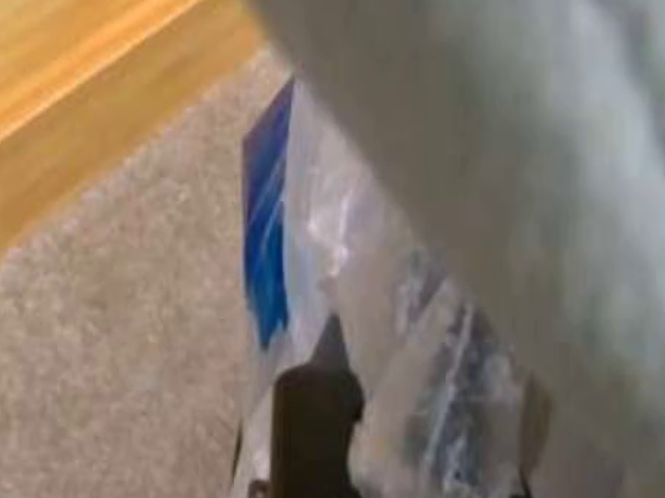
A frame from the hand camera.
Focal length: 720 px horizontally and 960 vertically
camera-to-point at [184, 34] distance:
0.56m
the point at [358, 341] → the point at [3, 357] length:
0.42m
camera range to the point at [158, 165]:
0.59m
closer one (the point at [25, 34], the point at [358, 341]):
The point at [358, 341]
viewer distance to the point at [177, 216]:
0.57m
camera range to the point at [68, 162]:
0.52m
